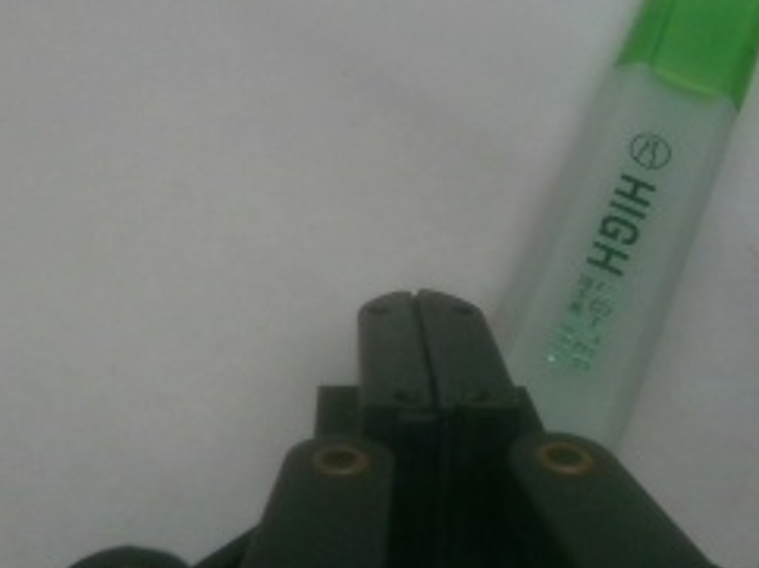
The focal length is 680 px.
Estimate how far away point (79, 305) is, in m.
0.13
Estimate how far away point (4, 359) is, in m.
0.13
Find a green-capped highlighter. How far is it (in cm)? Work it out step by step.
Pixel: (588, 302)
Edges: (581, 155), (705, 201)
Size in pixels = sqrt((705 - 581)^2 + (201 - 155)^2) = 132 px
Real size ≈ 2.6 cm
Distance from the camera = focal length * real size / size in pixels = 680 * 2.6 / 132 = 13.4 cm
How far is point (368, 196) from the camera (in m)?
0.14
